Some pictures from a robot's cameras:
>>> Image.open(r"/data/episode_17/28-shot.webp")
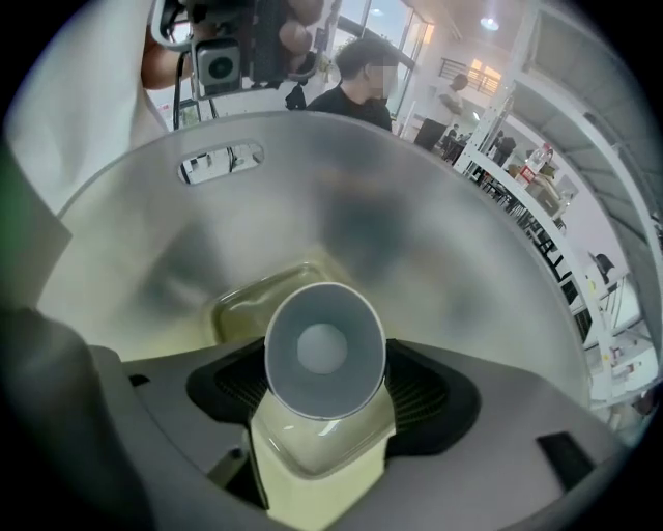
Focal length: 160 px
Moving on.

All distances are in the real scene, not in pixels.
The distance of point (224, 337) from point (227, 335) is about 0.6 cm.
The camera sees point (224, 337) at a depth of 21.6 cm.
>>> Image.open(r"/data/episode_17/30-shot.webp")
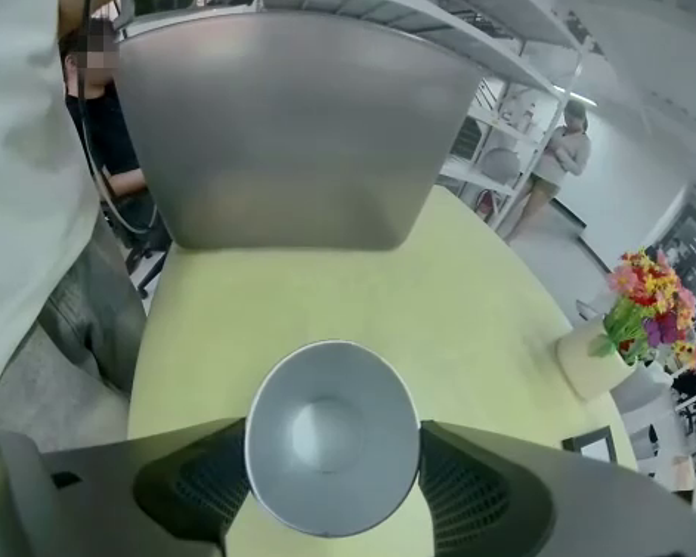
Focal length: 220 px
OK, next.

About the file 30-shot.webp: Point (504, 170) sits 151.9 cm from the camera.
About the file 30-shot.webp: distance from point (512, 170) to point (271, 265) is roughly 206.3 cm
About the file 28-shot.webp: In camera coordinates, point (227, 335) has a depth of 22.0 cm.
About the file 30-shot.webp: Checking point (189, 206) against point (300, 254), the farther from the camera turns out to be point (300, 254).
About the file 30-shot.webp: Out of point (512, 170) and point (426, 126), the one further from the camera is point (512, 170).
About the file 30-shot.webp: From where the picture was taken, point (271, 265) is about 26.1 cm away.
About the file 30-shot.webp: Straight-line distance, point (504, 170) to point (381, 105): 195.4 cm.
